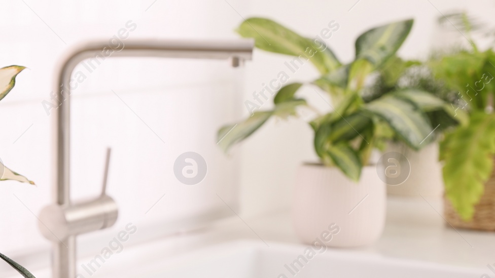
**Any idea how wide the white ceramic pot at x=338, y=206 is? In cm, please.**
14.9

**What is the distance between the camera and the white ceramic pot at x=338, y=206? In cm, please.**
207.5

